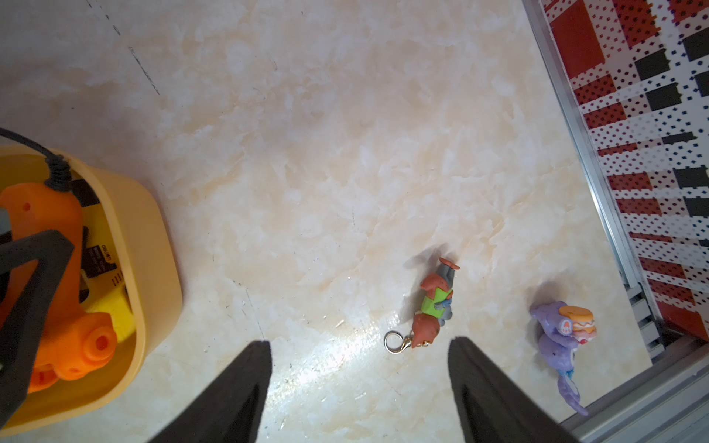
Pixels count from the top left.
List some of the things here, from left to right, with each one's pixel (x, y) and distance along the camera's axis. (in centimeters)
- brown figurine keychain: [435, 310], 23.8 cm
- purple toy figurine: [565, 328], 23.4 cm

